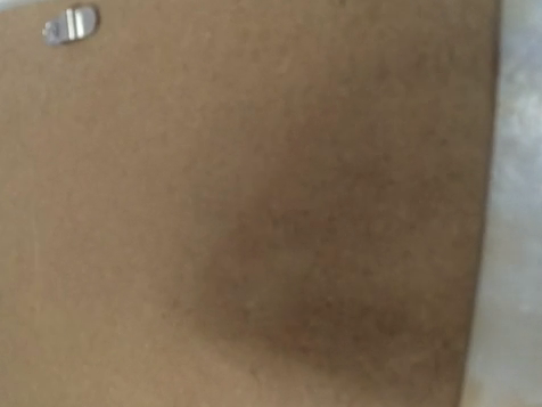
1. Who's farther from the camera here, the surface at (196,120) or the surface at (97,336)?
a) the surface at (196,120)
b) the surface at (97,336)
b
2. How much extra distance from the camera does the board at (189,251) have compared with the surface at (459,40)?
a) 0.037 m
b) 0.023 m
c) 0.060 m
a
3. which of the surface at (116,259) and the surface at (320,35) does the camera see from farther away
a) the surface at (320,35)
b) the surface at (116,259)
b
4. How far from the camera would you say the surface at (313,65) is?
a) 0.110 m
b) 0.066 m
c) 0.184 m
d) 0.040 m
a
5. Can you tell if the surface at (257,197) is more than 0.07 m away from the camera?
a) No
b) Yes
b
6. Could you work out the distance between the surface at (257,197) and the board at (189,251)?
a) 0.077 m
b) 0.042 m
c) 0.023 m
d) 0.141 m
c
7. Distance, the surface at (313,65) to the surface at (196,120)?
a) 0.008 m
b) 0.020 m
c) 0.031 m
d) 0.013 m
c
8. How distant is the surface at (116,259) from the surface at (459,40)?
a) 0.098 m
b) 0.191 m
a
